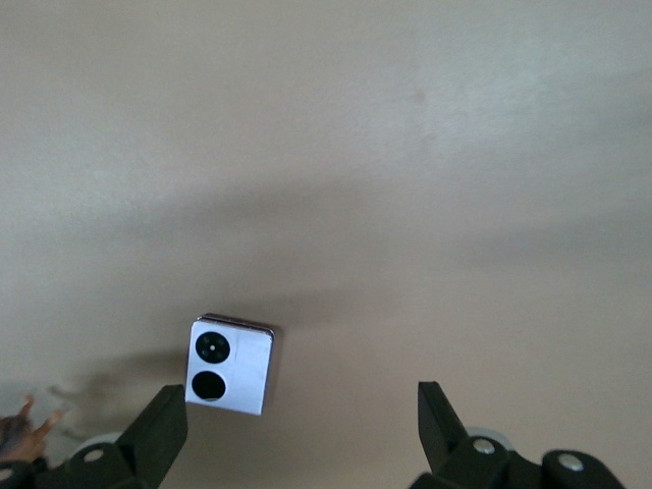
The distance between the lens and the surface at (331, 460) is 393 millimeters.
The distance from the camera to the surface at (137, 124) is 334 millimeters.
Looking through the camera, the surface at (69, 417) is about 399 millimeters away.
